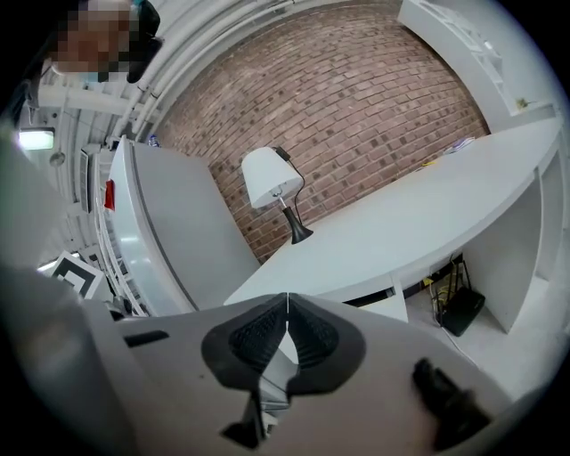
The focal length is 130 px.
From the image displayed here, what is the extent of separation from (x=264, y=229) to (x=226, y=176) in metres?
0.469

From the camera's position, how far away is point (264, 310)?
0.078 meters

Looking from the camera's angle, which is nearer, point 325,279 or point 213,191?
point 325,279

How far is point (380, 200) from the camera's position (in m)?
0.431

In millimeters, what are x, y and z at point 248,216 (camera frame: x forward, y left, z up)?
(906, 257, 63)

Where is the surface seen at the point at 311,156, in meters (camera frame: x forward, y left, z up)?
(0.727, -0.145, 0.406)

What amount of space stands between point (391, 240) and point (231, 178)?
96.8cm

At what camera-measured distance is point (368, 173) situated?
2.177 feet

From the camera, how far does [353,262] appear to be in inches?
7.69

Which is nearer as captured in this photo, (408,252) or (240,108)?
(408,252)

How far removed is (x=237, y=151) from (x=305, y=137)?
0.467 metres

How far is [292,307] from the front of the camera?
0.097 metres

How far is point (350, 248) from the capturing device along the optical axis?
0.810 ft

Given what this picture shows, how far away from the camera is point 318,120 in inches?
26.39

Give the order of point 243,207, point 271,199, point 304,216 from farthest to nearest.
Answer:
1. point 243,207
2. point 304,216
3. point 271,199

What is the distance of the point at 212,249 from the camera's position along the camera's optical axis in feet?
1.968

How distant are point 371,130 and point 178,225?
1.105 meters

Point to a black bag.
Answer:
(463, 308)
